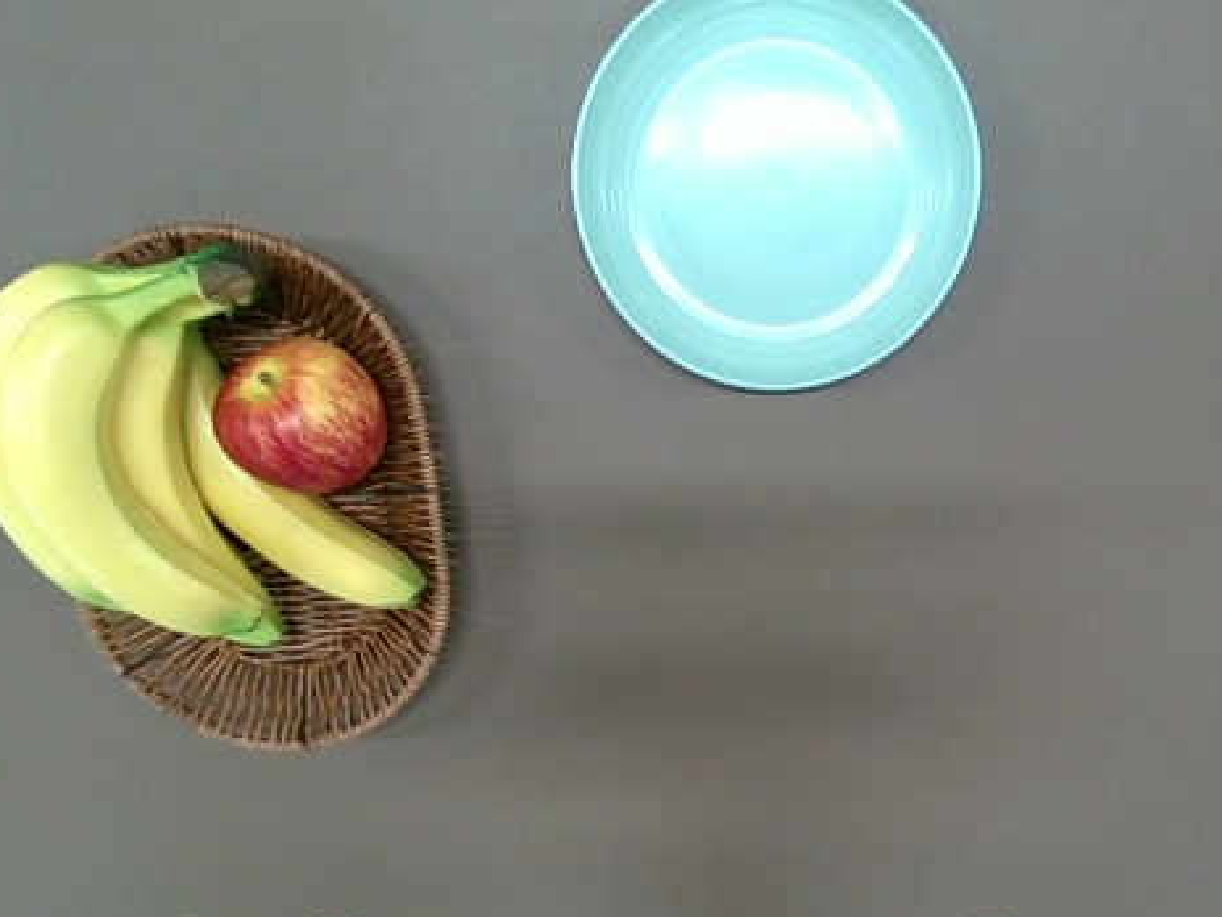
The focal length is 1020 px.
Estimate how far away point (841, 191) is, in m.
0.513
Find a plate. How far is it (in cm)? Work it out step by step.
Location: (780, 151)
Edge pixels: (572, 173), (978, 173)
Size in the image = 978 - 572 = 406 px
Physical size ≈ 19.7 cm
Depth = focal length * physical size / size in the image = 1020 * 19.7 / 406 = 49.5 cm
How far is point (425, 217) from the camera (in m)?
0.521
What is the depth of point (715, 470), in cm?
55.6
